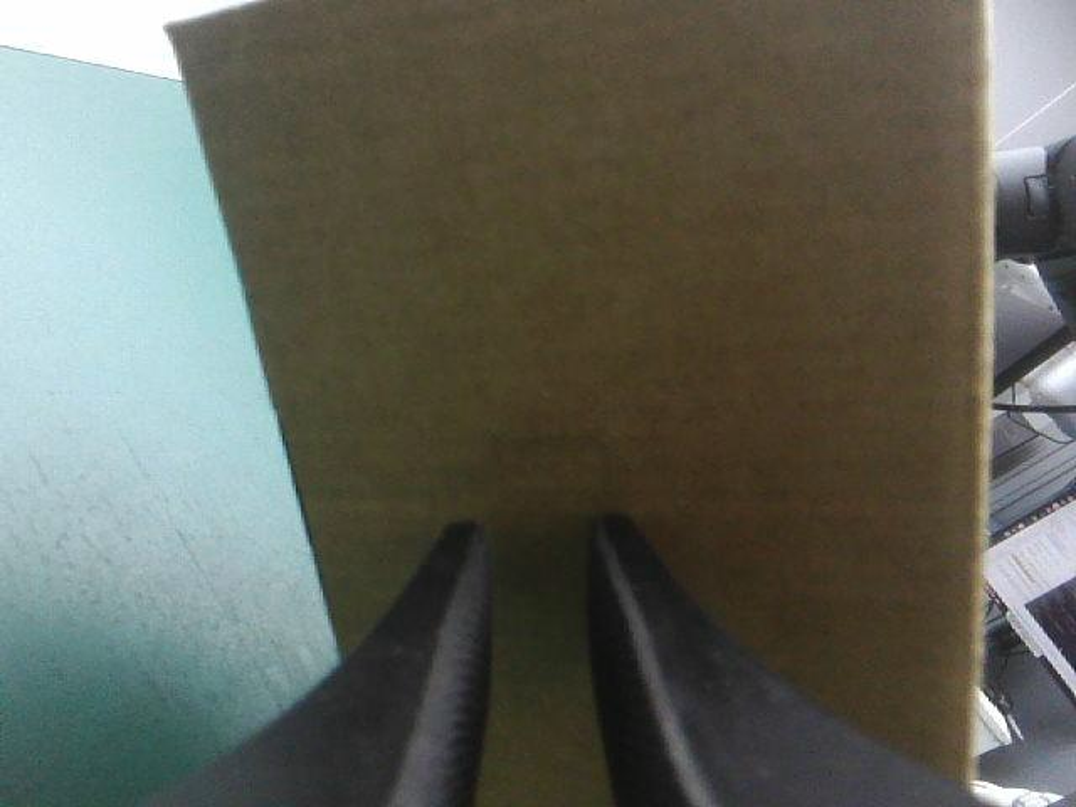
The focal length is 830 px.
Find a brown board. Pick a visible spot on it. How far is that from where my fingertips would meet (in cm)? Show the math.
Where the fingertips would meet: at (542, 580), depth ≈ 12.0 cm
Brown board: at (590, 254), depth ≈ 11.2 cm
Forward = object depth - fingertip depth = 11.2 - 12.0 = -0.8 cm
Right of the fingertips ≈ 0.6 cm
Down from the fingertips ≈ -4.6 cm
Straight-line distance = √(forward² + right² + down²) = √((-0.8)² + 0.6² + (-4.6)²) = 4.7 cm
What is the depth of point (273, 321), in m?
0.127
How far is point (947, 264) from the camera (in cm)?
10.3
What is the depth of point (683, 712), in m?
0.070
